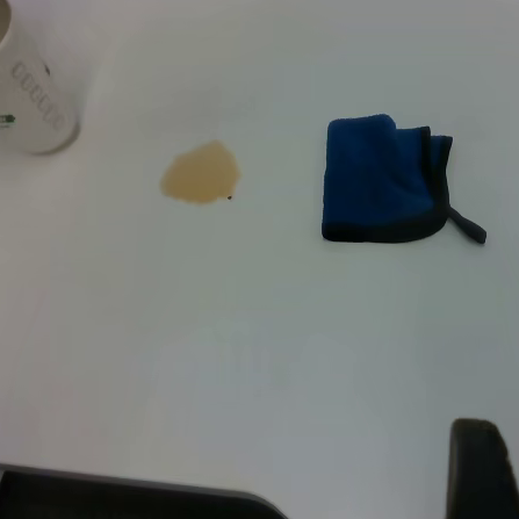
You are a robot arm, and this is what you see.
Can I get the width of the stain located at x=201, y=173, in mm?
67

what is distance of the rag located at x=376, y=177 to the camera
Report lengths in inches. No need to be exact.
23

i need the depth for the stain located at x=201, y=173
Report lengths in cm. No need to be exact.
61

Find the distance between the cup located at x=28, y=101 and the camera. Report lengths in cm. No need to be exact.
57

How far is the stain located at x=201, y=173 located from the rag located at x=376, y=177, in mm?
153

